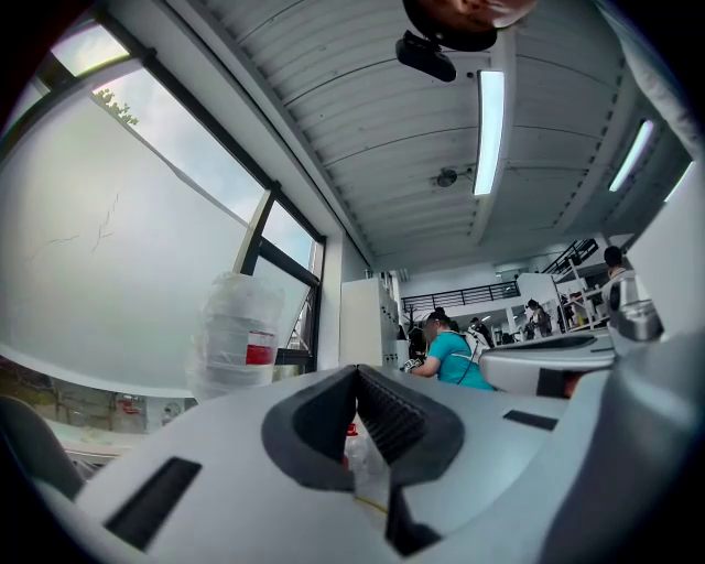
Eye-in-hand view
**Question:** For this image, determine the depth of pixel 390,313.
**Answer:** 1.91 m

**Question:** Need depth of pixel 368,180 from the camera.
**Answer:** 1.67 m

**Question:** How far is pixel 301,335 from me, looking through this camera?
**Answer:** 1.65 m

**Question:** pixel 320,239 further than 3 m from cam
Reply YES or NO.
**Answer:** NO

